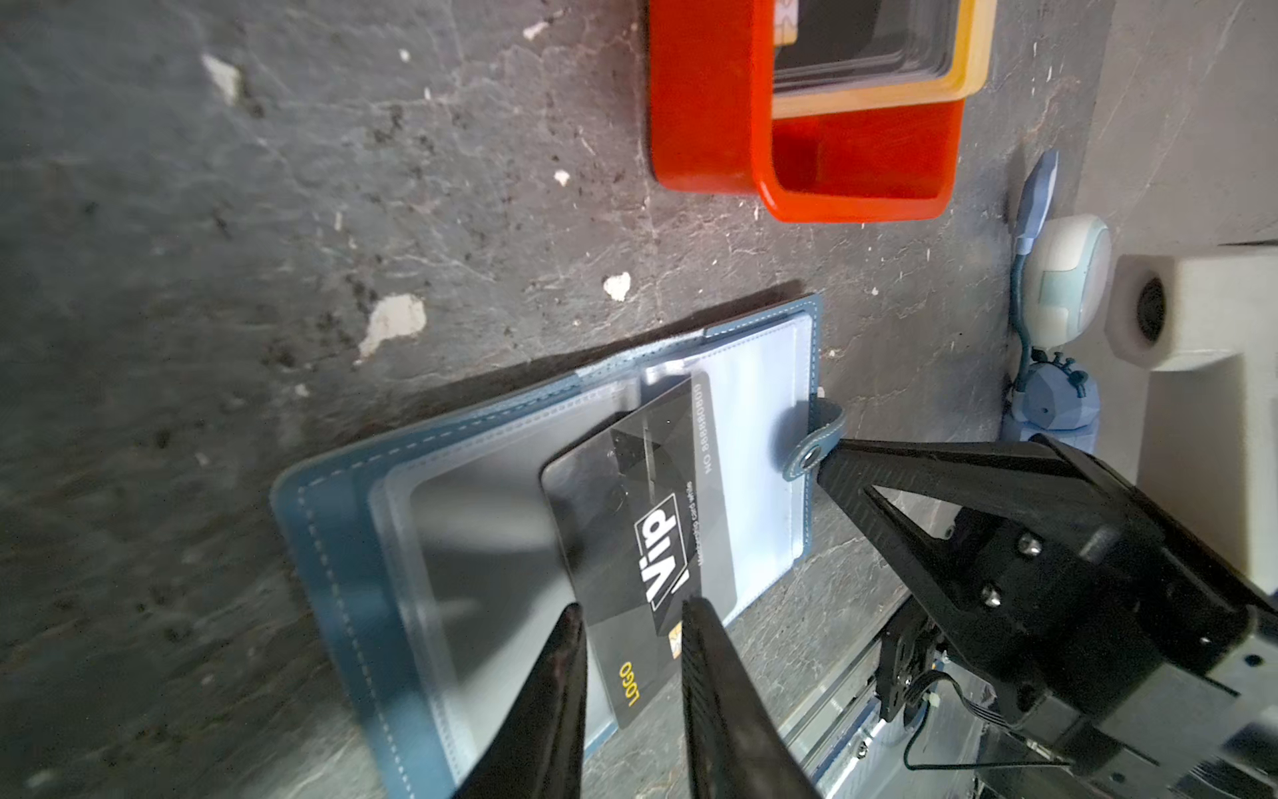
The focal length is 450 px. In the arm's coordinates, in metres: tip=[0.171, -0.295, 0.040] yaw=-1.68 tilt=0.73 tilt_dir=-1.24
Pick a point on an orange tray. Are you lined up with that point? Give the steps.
Orange tray: at (712, 156)
Going straight down, the gripper lands at: (577, 585)
Gap right in the picture: about 0.020 m
Gap up in the picture: about 0.092 m
Picture right, in the arm's axes = (cos(yaw), sin(yaw)) = (cos(-1.68), sin(-1.68)) = (-0.109, -0.994)
Picture up, in the arm's axes = (-sin(yaw), cos(yaw)) = (0.994, -0.109)
Move = gap right * picture right + gap up * picture up = 0.020 * (-0.109, -0.994) + 0.092 * (0.994, -0.109) = (0.089, -0.030) m
Goal = tip + move = (0.171, -0.295) + (0.089, -0.030) = (0.260, -0.325) m
Distance to move = sqrt(0.089^2 + (-0.030)^2) = 0.094 m
Lined up (within 0.02 m)? 0.094 >= 0.02, so no
